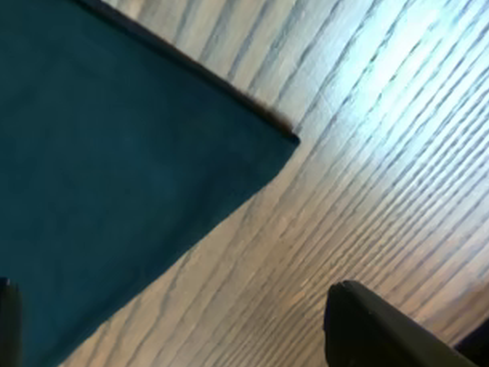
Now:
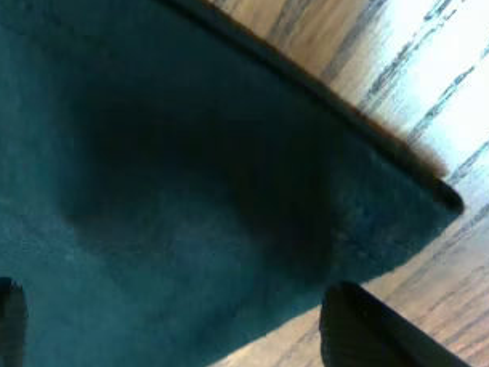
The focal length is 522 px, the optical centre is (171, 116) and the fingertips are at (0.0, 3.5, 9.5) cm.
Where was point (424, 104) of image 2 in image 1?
[277, 90]
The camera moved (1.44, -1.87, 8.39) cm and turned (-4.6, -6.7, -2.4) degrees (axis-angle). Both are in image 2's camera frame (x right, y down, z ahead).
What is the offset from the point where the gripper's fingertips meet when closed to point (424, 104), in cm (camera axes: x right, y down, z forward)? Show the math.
Same point in image 1: (277, 90)
Lens distortion: small
With the camera's turn undone = (277, 90) rotated by (4.6, 6.7, 2.4) degrees = (345, 52)
Parallax in x = 345 - 424 = -79 px
Pixels from centre = 345 - 171 = 174 px
Depth = (focal length × move right - pixels from centre × move ahead) / parallax = (522 × 1.44 - 174 × 8.39) / (-79) = (751.68 - 1459.86) / (-79) = -708.18 / (-79) = 9.0 cm
Right of the camera = (x - centre x) × depth / focal length = (424 - 171) × 9.0 / 522 = 4.4 cm
Down from the camera = (y - centre y) × depth / focal length = (104 - 116) × 9.0 / 522 = -0.2 cm
Offset = (right, down, depth) - fingertips = (4.4, -0.2, 9.0) - (0.0, 3.5, 9.5) = (4.4, -3.7, -0.5) cm
Would closing now pinch that exact spot? no
